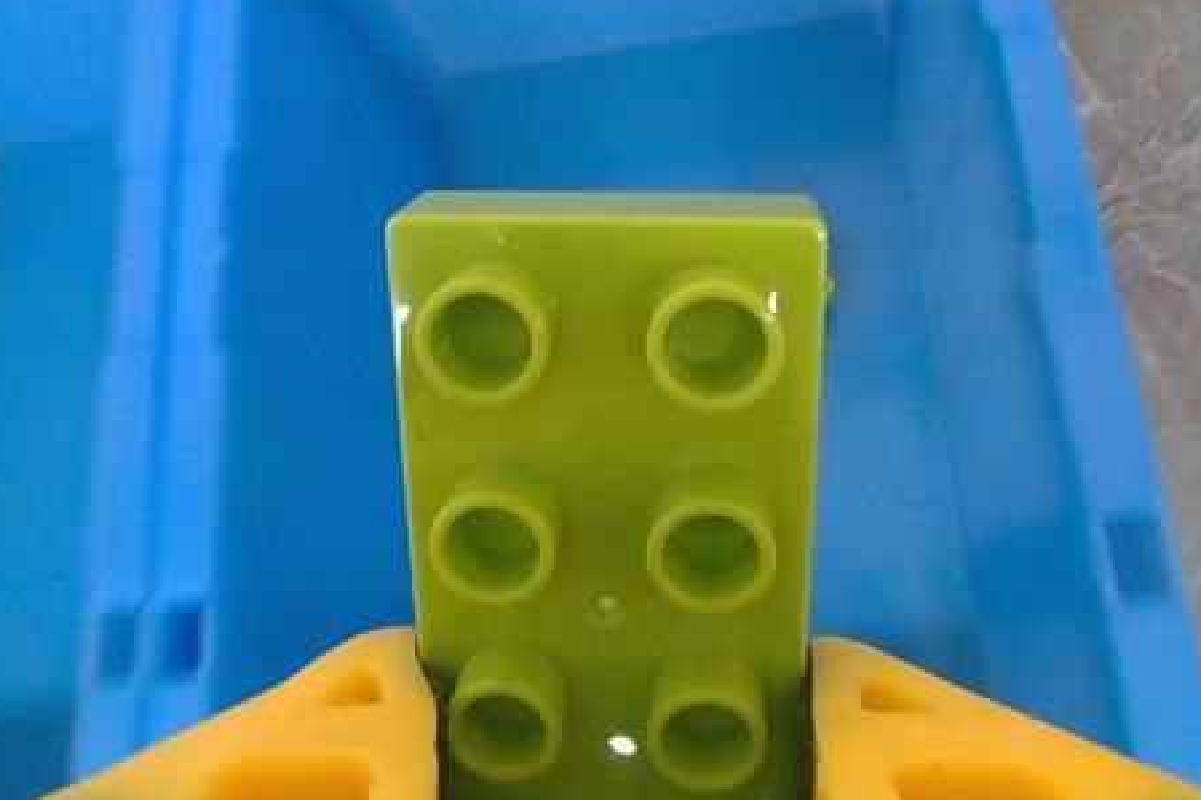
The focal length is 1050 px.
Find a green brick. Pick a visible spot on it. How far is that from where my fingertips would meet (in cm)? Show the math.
Where the fingertips would meet: at (641, 697), depth ≈ 9.3 cm
Green brick: at (605, 448), depth ≈ 7.9 cm
Forward = object depth − fingertip depth = 7.9 − 9.3 = -1.4 cm
Right of the fingertips ≈ -0.3 cm
Down from the fingertips ≈ -2.4 cm
Straight-line distance = √(forward² + right² + down²) = √((-1.4)² + (-0.3)² + (-2.4)²) = 2.8 cm
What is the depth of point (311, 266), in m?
0.216
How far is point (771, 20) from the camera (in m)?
0.291
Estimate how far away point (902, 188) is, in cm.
27.4
